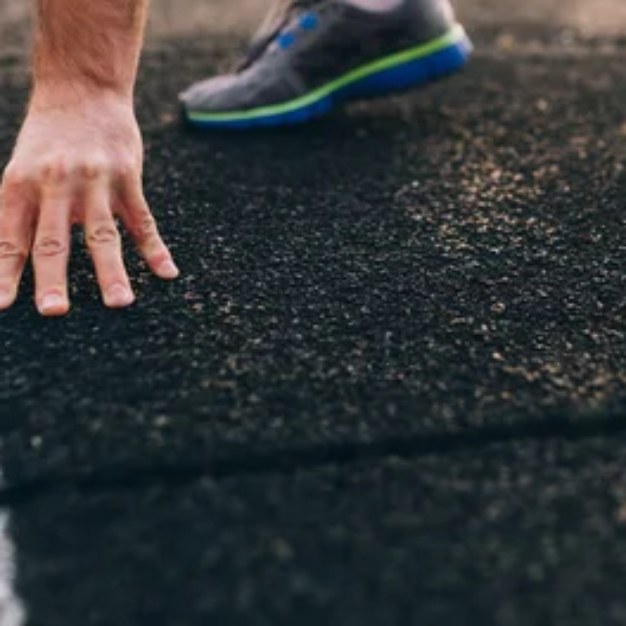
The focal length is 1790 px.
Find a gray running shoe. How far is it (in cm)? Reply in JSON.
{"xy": [333, 58], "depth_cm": 171.4}
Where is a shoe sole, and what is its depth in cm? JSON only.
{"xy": [354, 86], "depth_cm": 173.2}
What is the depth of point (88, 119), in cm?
131.0
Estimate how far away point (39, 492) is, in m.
1.086
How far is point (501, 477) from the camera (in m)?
1.104
